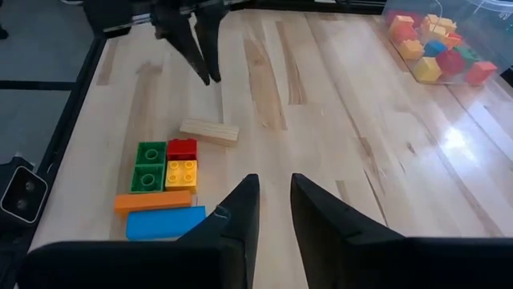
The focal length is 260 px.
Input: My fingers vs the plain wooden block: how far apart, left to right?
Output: Just about 7 centimetres left.
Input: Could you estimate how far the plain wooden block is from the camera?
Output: Roughly 34 centimetres from the viewpoint.
